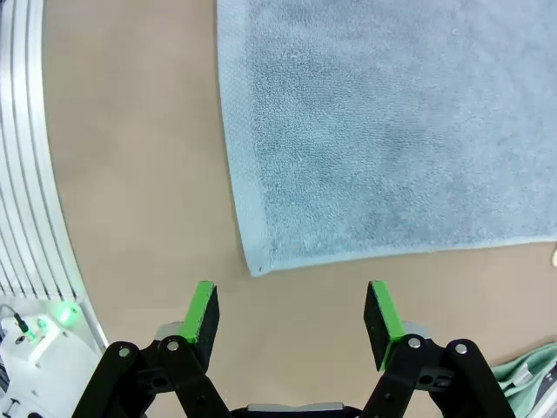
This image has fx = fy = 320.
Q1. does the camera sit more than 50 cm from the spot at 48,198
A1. No.

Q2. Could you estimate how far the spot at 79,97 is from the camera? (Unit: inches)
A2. Approx. 6.8 in.

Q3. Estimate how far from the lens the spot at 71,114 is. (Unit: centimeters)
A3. Approx. 17.7 cm.

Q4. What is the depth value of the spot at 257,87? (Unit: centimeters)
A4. Approx. 18.2 cm.

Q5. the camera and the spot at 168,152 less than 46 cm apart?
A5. Yes.

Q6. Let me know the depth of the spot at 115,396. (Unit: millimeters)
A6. Approx. 74 mm.

